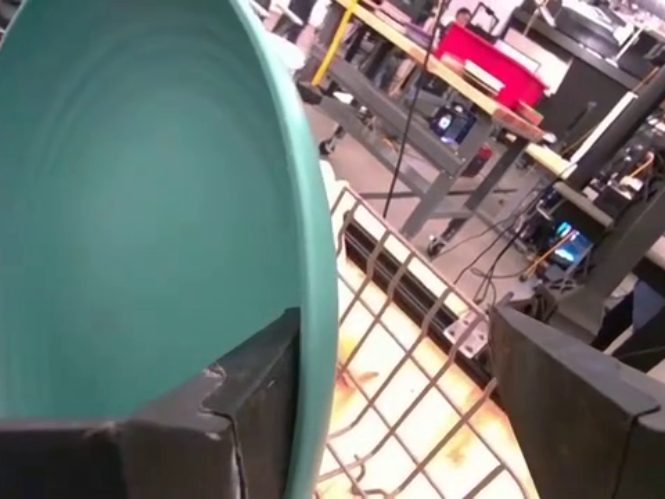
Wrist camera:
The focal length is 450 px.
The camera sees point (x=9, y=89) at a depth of 7.1 in.
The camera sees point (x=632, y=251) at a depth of 19.1 in.
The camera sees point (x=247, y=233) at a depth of 5.5 in.
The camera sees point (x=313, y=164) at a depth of 3.9 in.
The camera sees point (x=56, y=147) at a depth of 7.4 in.
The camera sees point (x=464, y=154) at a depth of 84.3 in.
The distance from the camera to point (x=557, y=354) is 3.0 in.
